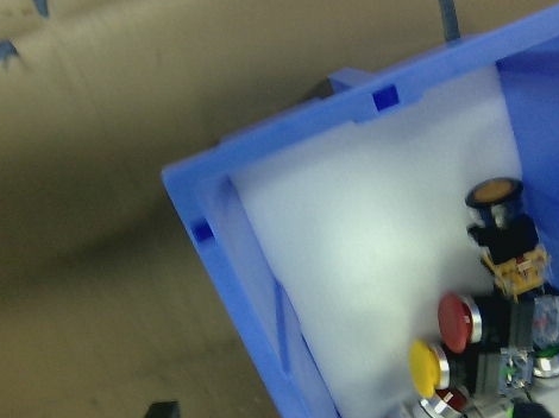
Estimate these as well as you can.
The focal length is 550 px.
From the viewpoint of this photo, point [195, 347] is 41.5 centimetres away.
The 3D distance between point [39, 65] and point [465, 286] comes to 32.2 centimetres.
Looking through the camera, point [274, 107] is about 36.6 centimetres away.
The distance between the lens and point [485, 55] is 24.5 centimetres.
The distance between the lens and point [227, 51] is 35.8 centimetres.
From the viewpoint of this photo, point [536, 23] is 24.1 centimetres away.
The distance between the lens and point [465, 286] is 39.1 centimetres.
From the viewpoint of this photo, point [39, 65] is 35.6 centimetres away.
